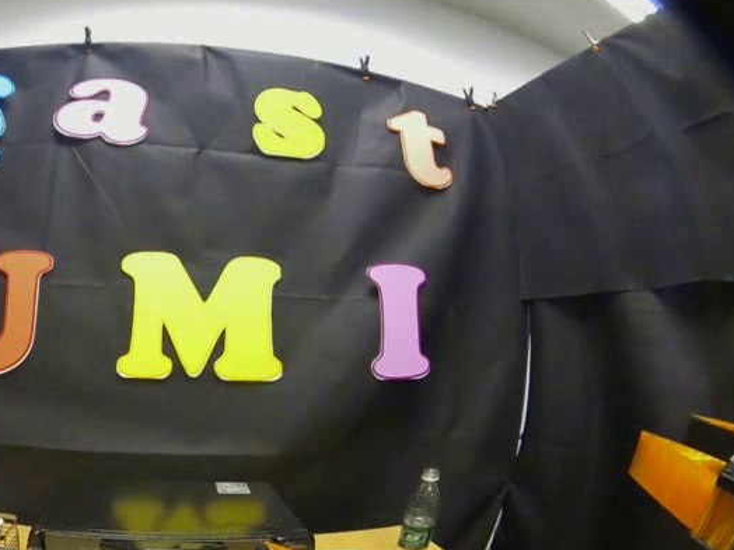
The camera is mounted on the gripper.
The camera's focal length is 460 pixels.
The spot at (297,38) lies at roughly 130.3 centimetres from the camera.
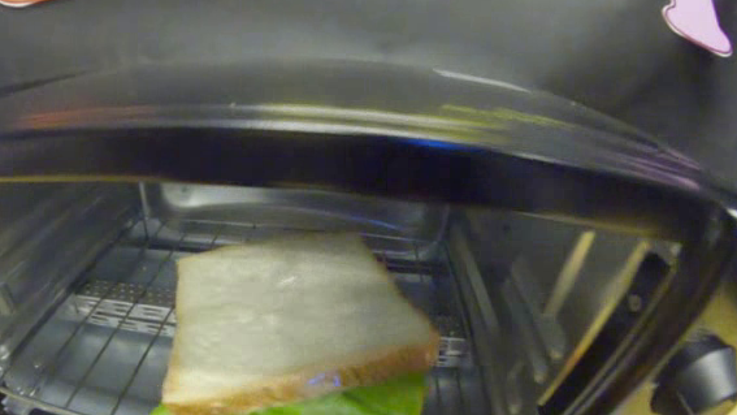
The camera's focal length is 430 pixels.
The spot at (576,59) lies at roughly 51.0 centimetres from the camera.
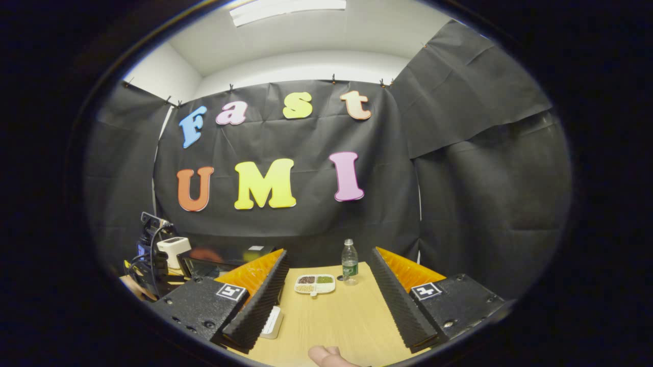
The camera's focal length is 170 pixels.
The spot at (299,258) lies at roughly 83.7 centimetres from the camera.
